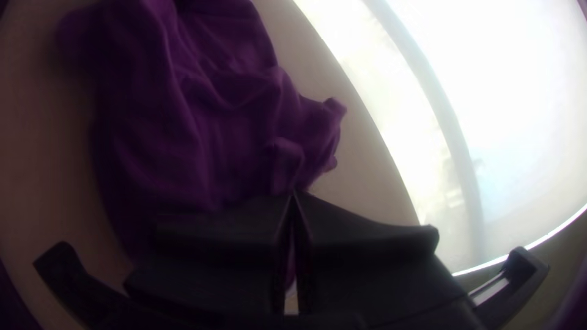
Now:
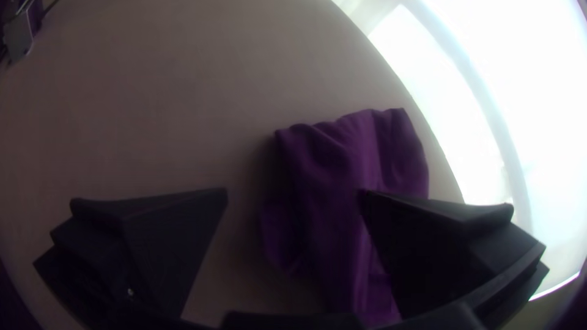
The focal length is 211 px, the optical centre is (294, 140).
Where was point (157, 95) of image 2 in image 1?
out of view
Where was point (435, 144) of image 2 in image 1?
[326, 50]
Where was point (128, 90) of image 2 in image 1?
out of view
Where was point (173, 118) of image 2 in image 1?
out of view
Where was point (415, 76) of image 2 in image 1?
[320, 8]
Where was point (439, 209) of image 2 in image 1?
on the gripper
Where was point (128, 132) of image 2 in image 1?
out of view
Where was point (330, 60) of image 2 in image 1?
out of view
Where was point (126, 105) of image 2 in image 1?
out of view
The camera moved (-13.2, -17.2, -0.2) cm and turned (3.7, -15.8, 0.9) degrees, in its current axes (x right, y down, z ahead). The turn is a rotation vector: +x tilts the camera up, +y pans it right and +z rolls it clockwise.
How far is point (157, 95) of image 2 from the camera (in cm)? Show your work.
Same point in image 1: out of view, so can't triangulate
Depth ~ 14.9 cm
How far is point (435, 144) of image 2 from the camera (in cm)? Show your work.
Same point in image 1: (326, 50)
Lens distortion: too large to triangulate
Depth ~ 38.2 cm
